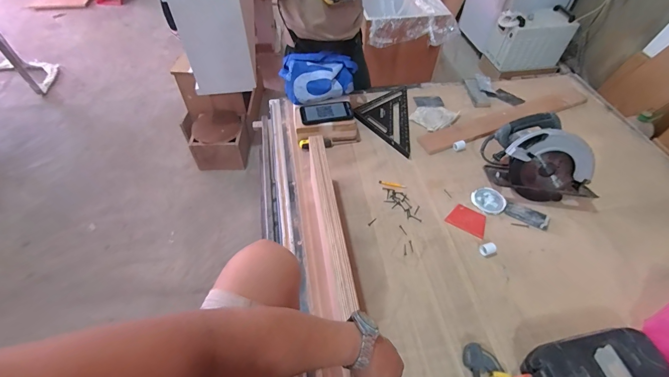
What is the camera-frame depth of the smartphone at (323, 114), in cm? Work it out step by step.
Edges: (300, 117), (352, 110)
Physical size across the view ~ 17.8 cm
Size in pixels = sqrt((352 - 300)**2 + (117 - 110)**2) = 52 px
Focal length ~ 320 px
Depth = focal length * physical size / size in pixels = 320 * 17.8 / 52 = 109.5 cm
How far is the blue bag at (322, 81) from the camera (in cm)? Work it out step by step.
Edges: (278, 74), (356, 71)
Physical size across the view ~ 28.0 cm
Size in pixels = sqrt((356 - 278)**2 + (74 - 71)**2) = 78 px
Depth = focal length * physical size / size in pixels = 320 * 28.0 / 78 = 114.9 cm
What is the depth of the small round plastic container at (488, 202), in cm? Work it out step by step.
Edges: (471, 201), (506, 201)
Physical size across the view ~ 10.8 cm
Size in pixels = 506 - 471 = 35 px
Depth = focal length * physical size / size in pixels = 320 * 10.8 / 35 = 98.7 cm
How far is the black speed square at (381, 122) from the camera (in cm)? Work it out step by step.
Edges: (406, 86), (406, 158)
Physical size across the view ~ 26.8 cm
Size in pixels = 158 - 86 = 72 px
Depth = focal length * physical size / size in pixels = 320 * 26.8 / 72 = 119.1 cm
